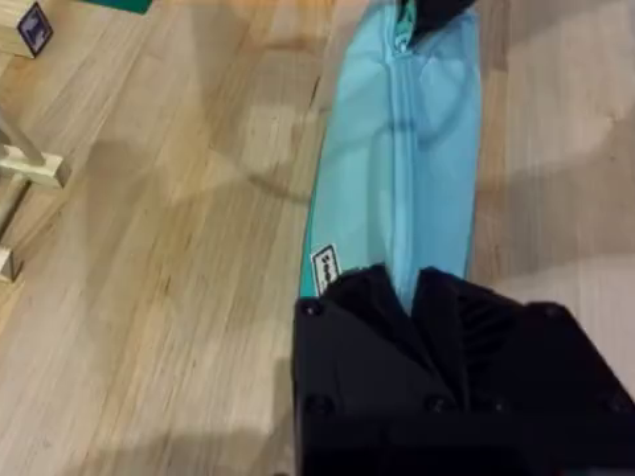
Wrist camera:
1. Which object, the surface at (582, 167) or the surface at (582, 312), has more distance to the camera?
The surface at (582, 167).
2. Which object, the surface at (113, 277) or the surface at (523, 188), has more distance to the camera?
The surface at (523, 188).
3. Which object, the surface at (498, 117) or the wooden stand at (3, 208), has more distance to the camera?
The surface at (498, 117).
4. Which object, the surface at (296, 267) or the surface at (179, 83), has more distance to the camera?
The surface at (179, 83).
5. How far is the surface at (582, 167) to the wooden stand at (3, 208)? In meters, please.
0.375 metres.
